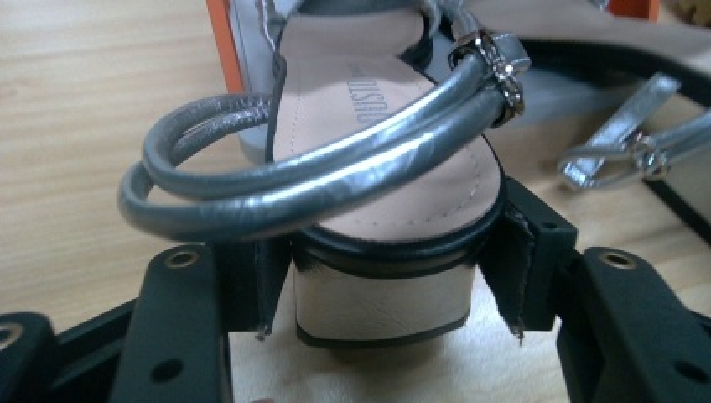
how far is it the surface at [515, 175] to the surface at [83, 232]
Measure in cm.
18.2 cm
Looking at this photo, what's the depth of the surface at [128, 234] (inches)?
5.6 in
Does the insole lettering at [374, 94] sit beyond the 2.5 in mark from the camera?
Yes
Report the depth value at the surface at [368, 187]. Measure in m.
0.068 m
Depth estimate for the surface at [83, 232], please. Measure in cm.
14.1 cm
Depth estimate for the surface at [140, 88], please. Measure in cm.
19.9 cm
